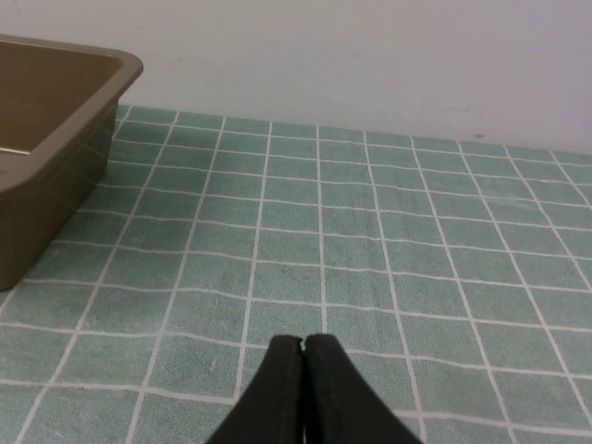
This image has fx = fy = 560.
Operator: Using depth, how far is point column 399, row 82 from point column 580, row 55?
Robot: About 17.1 cm, straight-line.
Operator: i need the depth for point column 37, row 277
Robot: Approximately 35.6 cm.
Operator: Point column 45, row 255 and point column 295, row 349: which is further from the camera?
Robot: Point column 45, row 255 lies farther out.
